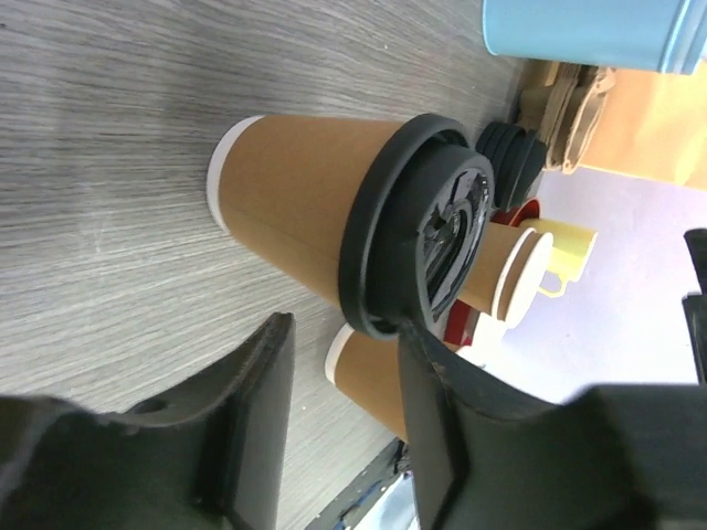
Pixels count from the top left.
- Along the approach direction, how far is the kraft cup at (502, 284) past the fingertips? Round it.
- 5 inches.
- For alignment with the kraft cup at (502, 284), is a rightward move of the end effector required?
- Yes.
